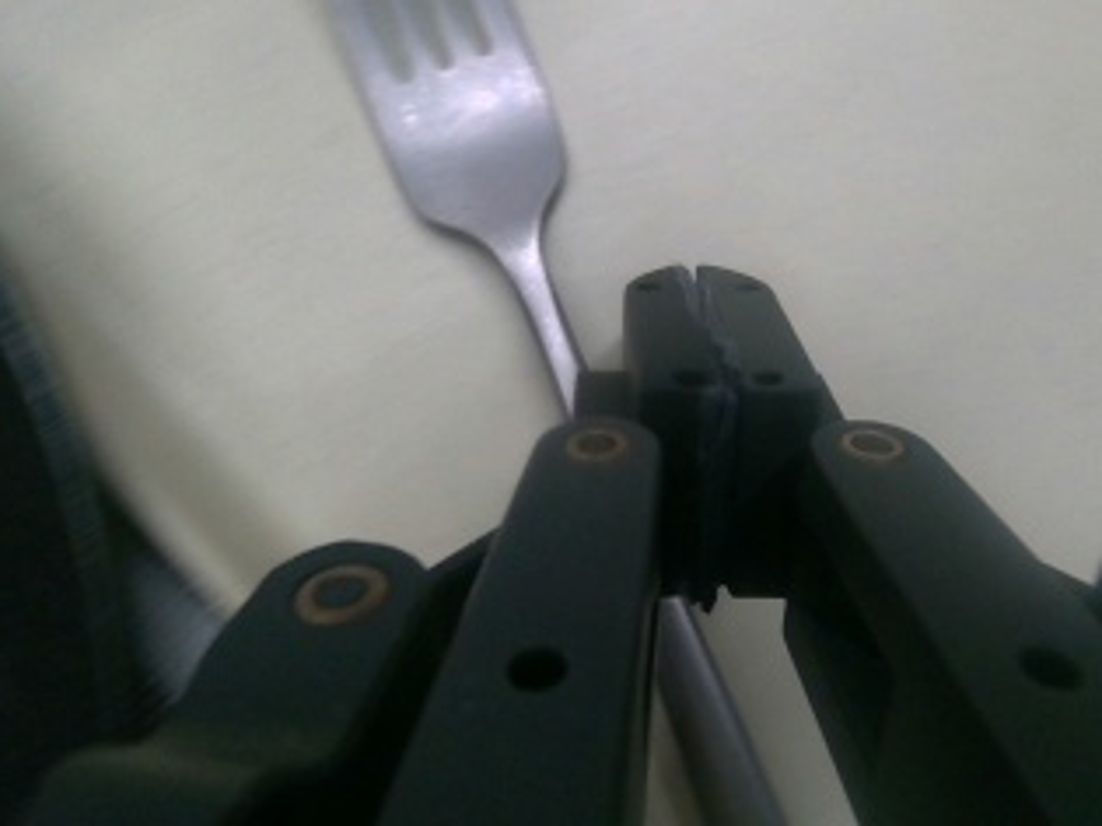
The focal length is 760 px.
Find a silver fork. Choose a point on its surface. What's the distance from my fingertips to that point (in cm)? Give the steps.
Where the fingertips would meet: pixel (674, 373), depth ≈ 10.8 cm
Silver fork: pixel (470, 127), depth ≈ 10.9 cm
Ahead = object depth − fingertip depth = 10.9 − 10.8 = 0.1 cm
Right of the fingertips ≈ -2.9 cm
Down from the fingertips ≈ -3.6 cm
Distance = √(ahead² + right² + down²) = √(0.1² + (-2.9)² + (-3.6)²) = 4.6 cm
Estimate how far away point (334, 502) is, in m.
0.107
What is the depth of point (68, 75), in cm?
10.2
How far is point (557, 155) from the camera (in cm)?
11.1
